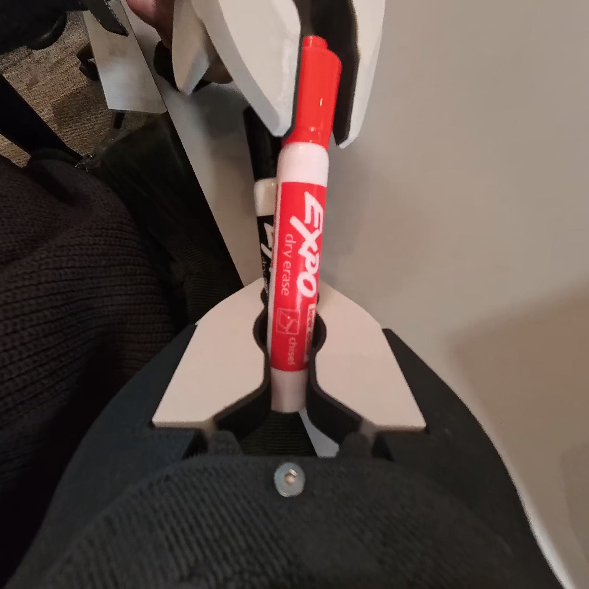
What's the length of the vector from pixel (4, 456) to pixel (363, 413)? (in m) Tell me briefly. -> As the crow flies, pixel (4, 456) to pixel (363, 413) is 0.157 metres.
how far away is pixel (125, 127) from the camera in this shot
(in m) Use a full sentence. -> As far as I can tell, pixel (125, 127) is 1.014 metres from the camera.
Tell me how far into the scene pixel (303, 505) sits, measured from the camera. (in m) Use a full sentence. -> As far as I can tell, pixel (303, 505) is 0.047 metres from the camera.
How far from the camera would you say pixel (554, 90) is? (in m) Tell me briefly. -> The scene depth at pixel (554, 90) is 0.159 metres.
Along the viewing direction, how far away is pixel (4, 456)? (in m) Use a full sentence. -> In this image, the depth of pixel (4, 456) is roughly 0.113 metres.
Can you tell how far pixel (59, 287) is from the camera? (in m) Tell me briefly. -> Pixel (59, 287) appears at a camera distance of 0.140 metres.
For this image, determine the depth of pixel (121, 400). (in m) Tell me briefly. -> Pixel (121, 400) has a depth from the camera of 0.068 metres.
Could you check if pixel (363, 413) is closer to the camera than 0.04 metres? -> No.
